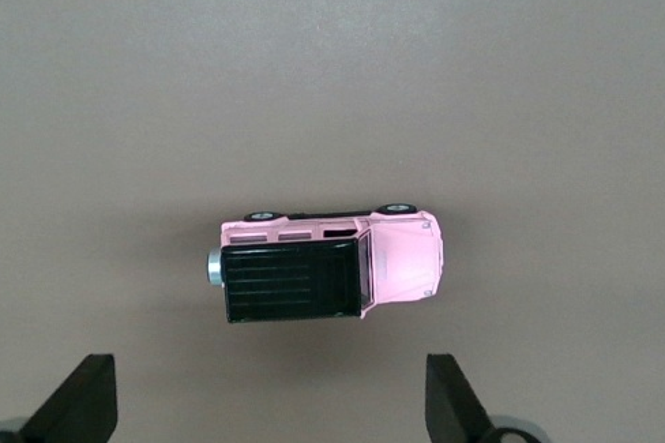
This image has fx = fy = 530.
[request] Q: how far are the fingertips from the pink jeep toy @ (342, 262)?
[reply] 11.0 cm
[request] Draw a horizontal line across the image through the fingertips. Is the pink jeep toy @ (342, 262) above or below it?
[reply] above
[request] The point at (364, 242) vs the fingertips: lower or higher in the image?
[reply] higher
